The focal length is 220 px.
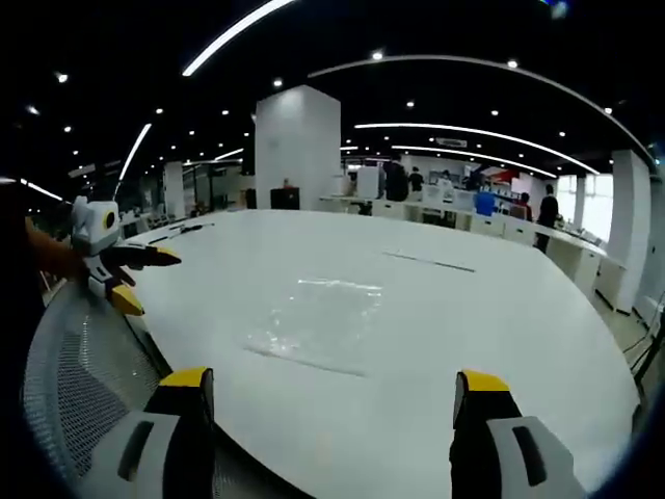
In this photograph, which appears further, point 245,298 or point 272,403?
point 245,298

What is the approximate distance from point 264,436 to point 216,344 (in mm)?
158

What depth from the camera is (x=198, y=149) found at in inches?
169.98

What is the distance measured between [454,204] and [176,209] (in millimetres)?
5962

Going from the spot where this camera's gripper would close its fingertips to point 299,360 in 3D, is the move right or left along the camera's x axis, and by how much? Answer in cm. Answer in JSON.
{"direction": "left", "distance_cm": 5.2}

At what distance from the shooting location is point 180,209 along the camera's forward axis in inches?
180.24

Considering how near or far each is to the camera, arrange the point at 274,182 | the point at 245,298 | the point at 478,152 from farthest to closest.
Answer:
the point at 478,152, the point at 274,182, the point at 245,298

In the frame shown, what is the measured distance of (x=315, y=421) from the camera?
171 mm

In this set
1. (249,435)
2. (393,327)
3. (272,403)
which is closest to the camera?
(249,435)

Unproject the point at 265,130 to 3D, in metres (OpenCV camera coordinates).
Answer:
(-0.883, -1.799, 2.393)

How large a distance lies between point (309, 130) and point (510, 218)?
254.1cm

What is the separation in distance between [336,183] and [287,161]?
2.269ft

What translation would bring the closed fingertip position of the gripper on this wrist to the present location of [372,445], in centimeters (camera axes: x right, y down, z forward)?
(2.4, 10.2, 1.7)

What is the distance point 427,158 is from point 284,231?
5.28 metres

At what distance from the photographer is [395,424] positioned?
16.4 centimetres

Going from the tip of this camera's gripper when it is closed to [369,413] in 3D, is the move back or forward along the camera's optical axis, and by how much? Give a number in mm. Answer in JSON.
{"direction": "forward", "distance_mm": 52}

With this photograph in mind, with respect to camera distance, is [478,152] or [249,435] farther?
[478,152]

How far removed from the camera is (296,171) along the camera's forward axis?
2.49m

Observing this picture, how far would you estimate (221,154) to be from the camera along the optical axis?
4.66 metres

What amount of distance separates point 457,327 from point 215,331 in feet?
1.23

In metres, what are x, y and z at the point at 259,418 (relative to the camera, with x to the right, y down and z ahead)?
(-0.071, 0.147, 0.169)

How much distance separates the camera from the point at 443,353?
25.0 cm

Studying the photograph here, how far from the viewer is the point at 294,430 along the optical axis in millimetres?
160

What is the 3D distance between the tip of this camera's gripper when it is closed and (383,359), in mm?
147

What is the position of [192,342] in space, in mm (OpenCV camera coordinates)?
(-203, 109, 259)

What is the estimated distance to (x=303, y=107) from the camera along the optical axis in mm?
2156

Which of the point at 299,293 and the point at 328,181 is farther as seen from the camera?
the point at 328,181
